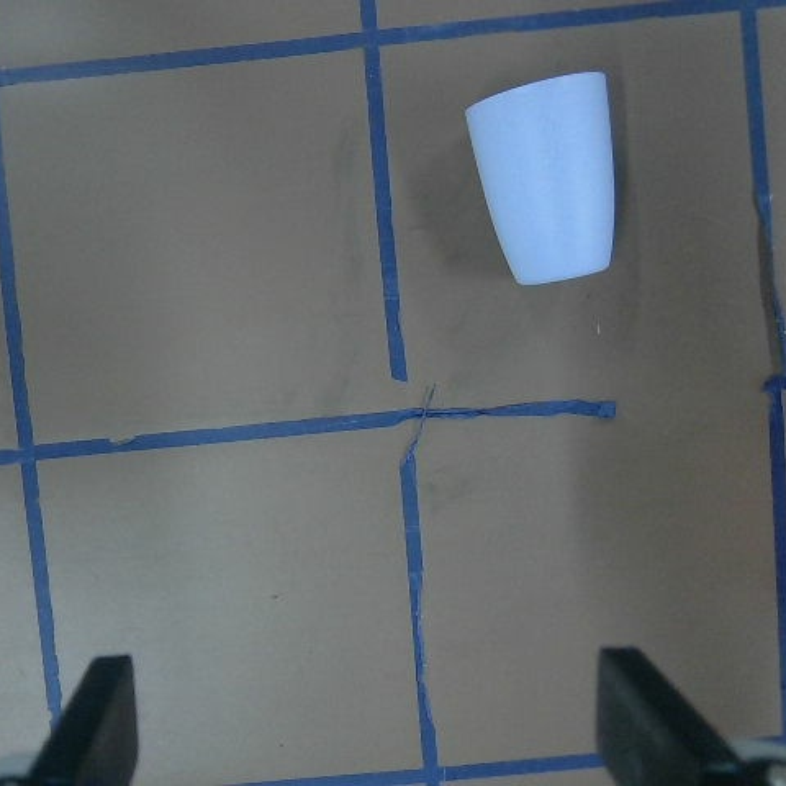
The width across the cup works out to 7.0 cm.
The cup is at a depth of 41.0 cm.
The actual length of the cup is close to 10.5 cm.
